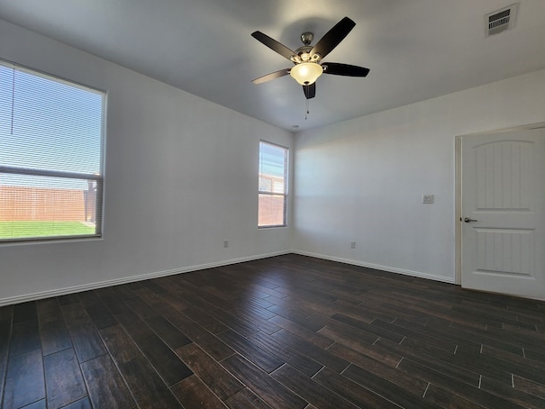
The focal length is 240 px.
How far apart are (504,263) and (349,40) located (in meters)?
3.28

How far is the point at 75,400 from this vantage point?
1292mm

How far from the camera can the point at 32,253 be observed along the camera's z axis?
2565mm

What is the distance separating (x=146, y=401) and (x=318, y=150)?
4651mm

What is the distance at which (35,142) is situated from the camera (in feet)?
8.50

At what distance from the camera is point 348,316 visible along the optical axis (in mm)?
2289

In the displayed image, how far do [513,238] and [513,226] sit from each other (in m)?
0.15

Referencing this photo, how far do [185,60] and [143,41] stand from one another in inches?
17.6

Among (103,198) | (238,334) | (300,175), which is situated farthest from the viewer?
(300,175)

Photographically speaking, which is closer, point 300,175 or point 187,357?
point 187,357

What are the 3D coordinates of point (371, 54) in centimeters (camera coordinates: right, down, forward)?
(108, -163, 259)

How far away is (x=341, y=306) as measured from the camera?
8.25 feet

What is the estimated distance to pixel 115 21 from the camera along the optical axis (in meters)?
2.32

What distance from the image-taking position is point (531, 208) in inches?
111

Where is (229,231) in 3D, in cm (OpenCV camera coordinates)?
(-77, 49, 431)

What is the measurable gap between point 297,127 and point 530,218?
154 inches

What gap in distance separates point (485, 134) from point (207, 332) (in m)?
4.04

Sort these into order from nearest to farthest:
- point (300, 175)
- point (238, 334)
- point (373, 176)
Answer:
point (238, 334) → point (373, 176) → point (300, 175)

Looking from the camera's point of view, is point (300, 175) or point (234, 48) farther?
point (300, 175)

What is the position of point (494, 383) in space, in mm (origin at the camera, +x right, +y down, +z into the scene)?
(1358, 1094, 1420)

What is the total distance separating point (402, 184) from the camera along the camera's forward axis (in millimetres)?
3888

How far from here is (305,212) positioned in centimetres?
524
